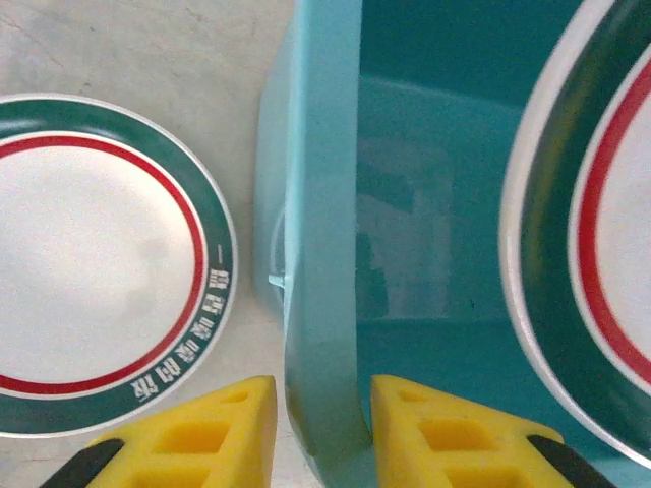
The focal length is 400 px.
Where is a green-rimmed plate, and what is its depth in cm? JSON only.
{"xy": [118, 251], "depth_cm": 23.3}
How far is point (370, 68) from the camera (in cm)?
26.2
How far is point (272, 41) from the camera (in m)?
0.266
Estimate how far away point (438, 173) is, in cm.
29.3
